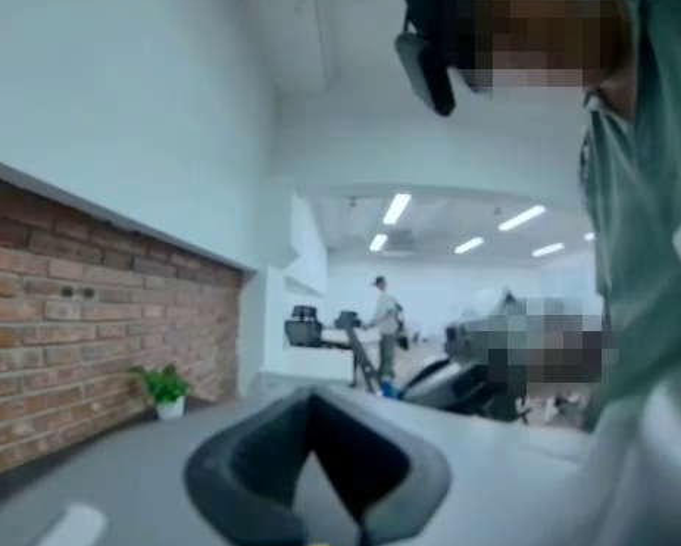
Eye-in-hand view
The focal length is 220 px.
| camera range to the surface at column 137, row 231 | 58.2 centimeters. |
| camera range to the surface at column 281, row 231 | 147.1 centimeters. |
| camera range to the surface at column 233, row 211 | 106.4 centimeters. |
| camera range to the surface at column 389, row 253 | 626.8 centimeters. |
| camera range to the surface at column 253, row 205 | 134.3 centimeters. |
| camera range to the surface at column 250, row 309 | 141.2 centimeters. |
